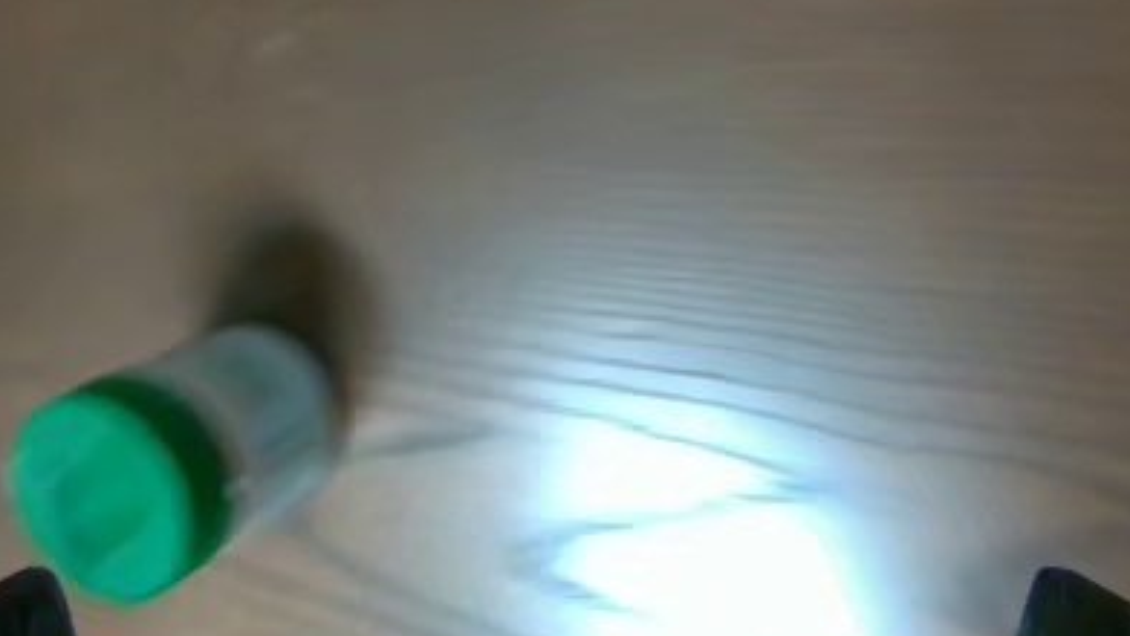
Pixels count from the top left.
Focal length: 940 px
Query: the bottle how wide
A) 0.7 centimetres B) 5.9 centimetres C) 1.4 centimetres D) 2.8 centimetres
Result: B)
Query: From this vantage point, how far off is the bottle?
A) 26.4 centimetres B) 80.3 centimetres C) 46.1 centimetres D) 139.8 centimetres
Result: A)
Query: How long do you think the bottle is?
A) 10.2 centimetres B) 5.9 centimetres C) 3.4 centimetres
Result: A)
